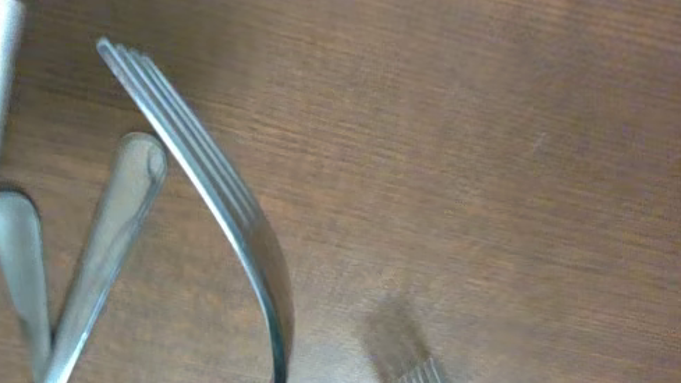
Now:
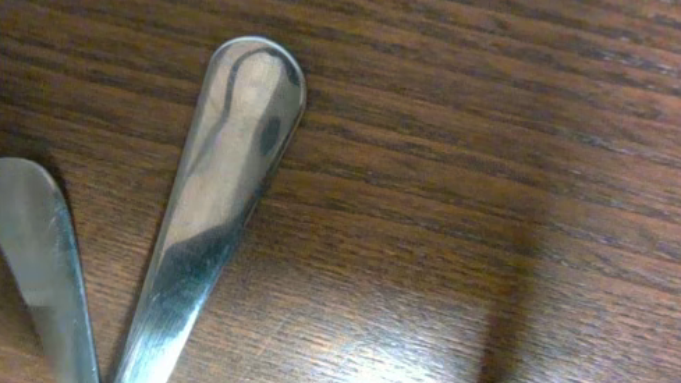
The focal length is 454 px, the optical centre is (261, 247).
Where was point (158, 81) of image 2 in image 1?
[93, 155]
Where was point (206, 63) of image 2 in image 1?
[118, 146]
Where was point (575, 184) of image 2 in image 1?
[296, 200]
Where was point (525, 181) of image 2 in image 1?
[274, 199]
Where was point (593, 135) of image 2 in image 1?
[299, 178]
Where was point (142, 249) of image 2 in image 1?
[81, 244]
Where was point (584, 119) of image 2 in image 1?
[294, 170]
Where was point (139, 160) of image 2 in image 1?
[82, 195]
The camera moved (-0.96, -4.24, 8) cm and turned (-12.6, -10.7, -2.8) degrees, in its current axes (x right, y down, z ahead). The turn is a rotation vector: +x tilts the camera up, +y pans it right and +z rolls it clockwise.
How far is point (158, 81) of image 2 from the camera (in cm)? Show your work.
In image 1: (93, 155)
Lens distortion: small
Without the rotation = (93, 155) rotated by (12.6, 10.7, 2.8) degrees = (183, 45)
Parallax in y = 45 - 81 = -36 px
Pixels from centre = 45 - 247 = -202 px
Depth = (focal length * move down - pixels from centre * move ahead) / parallax = (454 * (-4.24) - (-202) * 8) / (-36) = (-1924.96 - (-1616)) / (-36) = -308.96 / (-36) = 8.6 cm
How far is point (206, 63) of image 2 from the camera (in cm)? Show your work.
In image 1: (118, 146)
Lens distortion: small
Without the rotation = (118, 146) rotated by (12.6, 10.7, 2.8) degrees = (208, 35)
Parallax in y = 35 - 63 = -28 px
Pixels from centre = 35 - 247 = -212 px
Depth = (focal length * move down - pixels from centre * move ahead) / parallax = (454 * (-4.24) - (-212) * 8) / (-28) = (-1924.96 - (-1696)) / (-28) = -228.96 / (-28) = 8.2 cm
